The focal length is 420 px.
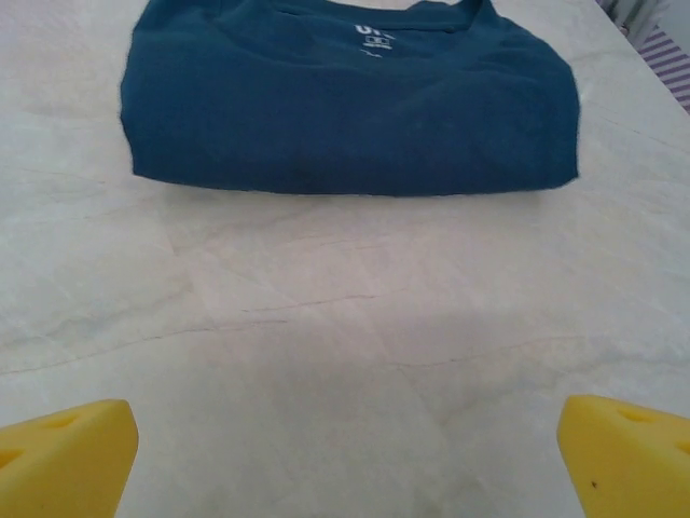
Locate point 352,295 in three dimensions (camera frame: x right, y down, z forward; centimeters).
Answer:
(0.5, 1.5, 18.9)

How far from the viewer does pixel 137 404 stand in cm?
15.6

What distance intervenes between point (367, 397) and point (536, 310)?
8.8 cm

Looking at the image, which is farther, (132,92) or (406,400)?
(132,92)

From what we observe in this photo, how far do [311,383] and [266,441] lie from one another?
0.087 ft

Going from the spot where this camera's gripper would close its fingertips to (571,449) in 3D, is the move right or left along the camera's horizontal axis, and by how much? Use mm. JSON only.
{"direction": "right", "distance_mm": 48}

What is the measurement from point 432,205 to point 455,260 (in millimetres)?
36

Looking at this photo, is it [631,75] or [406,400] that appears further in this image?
[631,75]

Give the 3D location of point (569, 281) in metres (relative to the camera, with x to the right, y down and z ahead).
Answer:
(0.110, 0.010, 0.201)

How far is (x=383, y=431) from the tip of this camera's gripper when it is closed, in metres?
0.071

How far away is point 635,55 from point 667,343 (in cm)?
25.7

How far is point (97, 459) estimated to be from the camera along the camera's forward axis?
8.1 cm

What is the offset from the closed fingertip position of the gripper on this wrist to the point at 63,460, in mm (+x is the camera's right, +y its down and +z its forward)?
(-49, -1, -21)

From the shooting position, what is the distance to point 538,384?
0.170 metres

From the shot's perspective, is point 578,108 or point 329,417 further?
point 578,108

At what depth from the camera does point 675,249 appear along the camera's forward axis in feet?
0.709

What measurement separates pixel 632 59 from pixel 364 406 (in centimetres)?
34.2

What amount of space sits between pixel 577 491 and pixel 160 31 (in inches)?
9.77

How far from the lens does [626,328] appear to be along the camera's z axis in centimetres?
18.8

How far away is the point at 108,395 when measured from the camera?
15.7cm

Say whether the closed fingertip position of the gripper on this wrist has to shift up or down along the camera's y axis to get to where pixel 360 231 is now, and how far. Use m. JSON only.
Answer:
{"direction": "up", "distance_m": 0.049}

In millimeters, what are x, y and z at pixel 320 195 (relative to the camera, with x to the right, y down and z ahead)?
(-10, -34, 222)

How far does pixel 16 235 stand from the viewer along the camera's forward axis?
195 millimetres

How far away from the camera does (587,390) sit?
17.0 centimetres

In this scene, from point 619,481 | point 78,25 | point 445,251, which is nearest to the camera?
point 619,481

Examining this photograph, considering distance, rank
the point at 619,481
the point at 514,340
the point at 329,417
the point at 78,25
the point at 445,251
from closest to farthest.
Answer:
the point at 619,481 → the point at 329,417 → the point at 514,340 → the point at 445,251 → the point at 78,25

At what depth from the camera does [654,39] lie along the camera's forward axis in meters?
0.385
